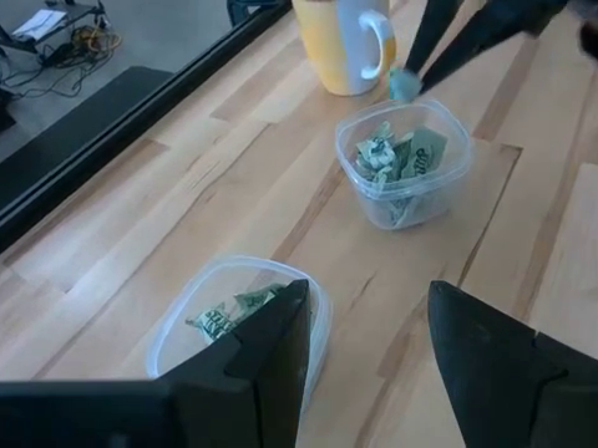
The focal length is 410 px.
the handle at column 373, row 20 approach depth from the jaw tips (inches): 11
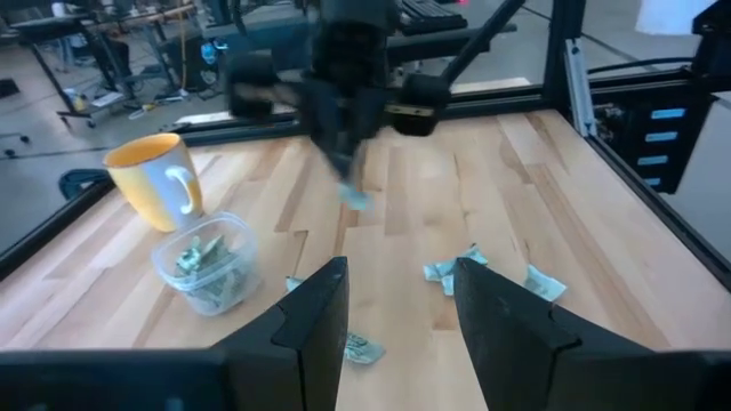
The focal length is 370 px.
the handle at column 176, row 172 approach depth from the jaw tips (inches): 12
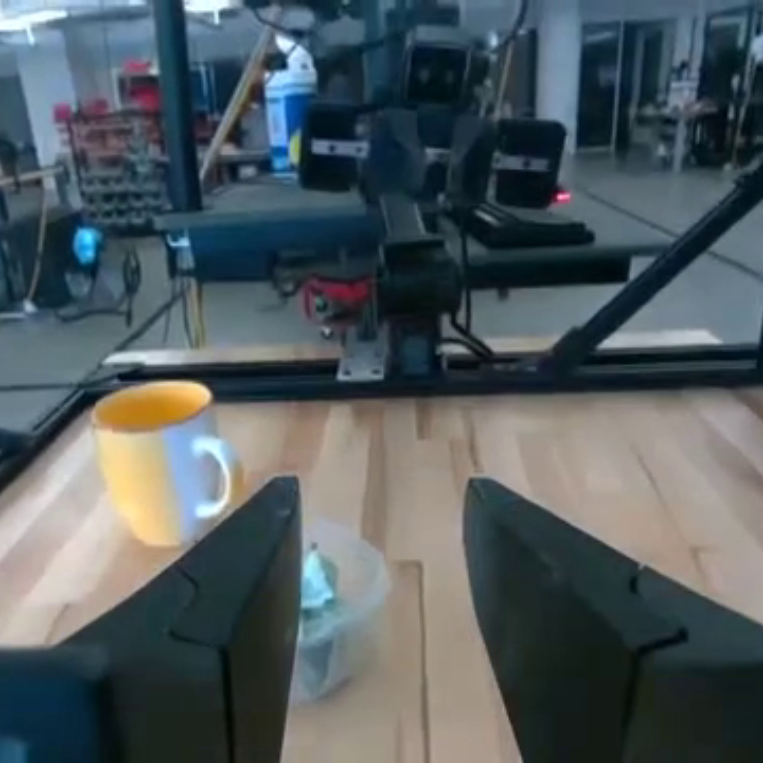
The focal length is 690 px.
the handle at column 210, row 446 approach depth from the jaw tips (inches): 13
